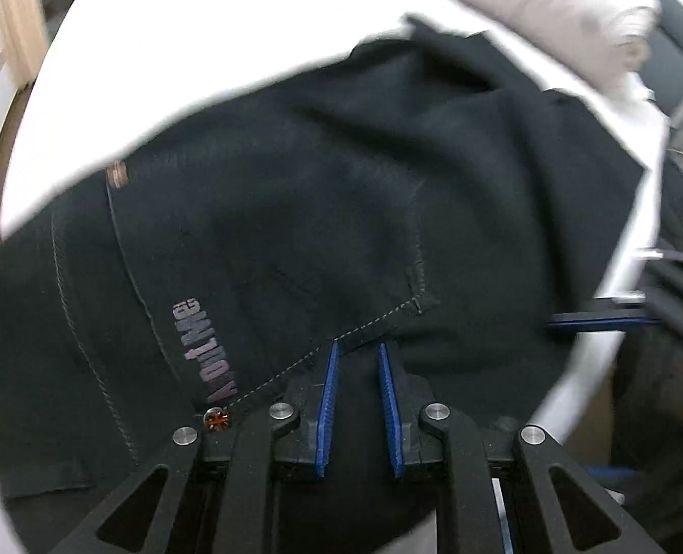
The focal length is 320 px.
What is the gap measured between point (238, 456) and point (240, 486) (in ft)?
0.035

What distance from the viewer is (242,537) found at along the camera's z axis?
41 mm

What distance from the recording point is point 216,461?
6.7 cm

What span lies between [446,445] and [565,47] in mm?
713

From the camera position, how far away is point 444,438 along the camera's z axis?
7.1cm

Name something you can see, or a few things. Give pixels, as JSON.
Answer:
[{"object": "white bed", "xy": [214, 59]}]

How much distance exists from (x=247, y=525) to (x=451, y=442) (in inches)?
2.02

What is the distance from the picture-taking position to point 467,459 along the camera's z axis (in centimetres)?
6.1

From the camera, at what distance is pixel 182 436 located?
0.071 m

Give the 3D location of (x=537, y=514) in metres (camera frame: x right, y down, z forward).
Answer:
(0.040, 0.050, 0.043)

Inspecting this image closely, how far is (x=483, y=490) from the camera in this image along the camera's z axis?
0.167 ft

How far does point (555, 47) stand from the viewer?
39.6 cm

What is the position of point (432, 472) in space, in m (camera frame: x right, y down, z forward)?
(0.022, 0.049, 0.066)

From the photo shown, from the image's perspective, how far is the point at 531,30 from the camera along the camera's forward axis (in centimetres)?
40.6
